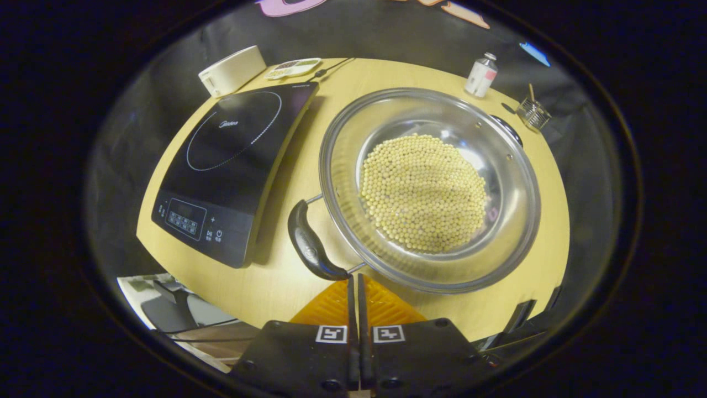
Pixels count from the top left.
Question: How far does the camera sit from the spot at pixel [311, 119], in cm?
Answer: 28.4 cm.

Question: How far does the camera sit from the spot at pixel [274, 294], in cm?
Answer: 18.8 cm.

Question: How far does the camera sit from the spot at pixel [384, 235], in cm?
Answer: 20.1 cm.

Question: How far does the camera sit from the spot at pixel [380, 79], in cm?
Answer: 33.4 cm.

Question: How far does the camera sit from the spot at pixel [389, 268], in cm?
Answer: 13.6 cm.

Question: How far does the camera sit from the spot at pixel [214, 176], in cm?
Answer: 18.7 cm.

